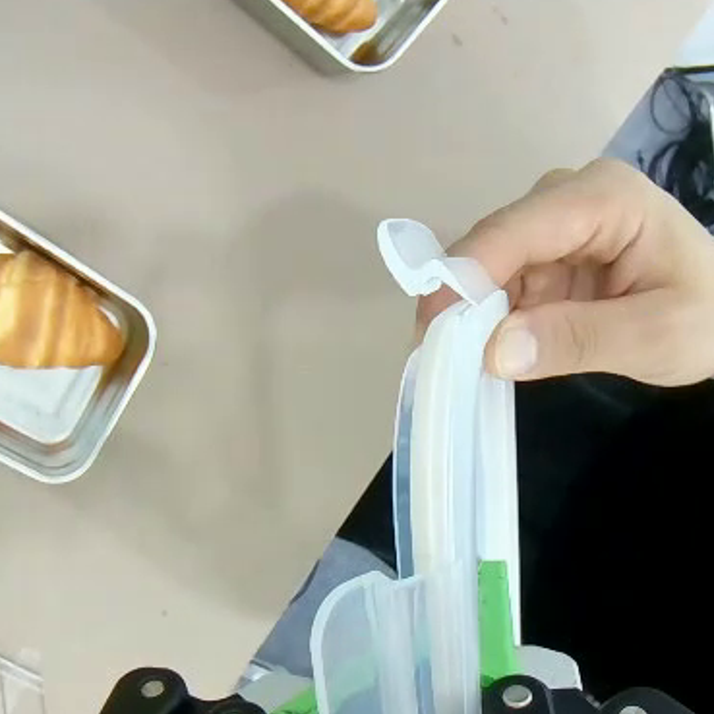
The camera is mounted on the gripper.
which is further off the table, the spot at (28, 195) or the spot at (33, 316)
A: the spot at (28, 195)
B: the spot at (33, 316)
B: the spot at (33, 316)
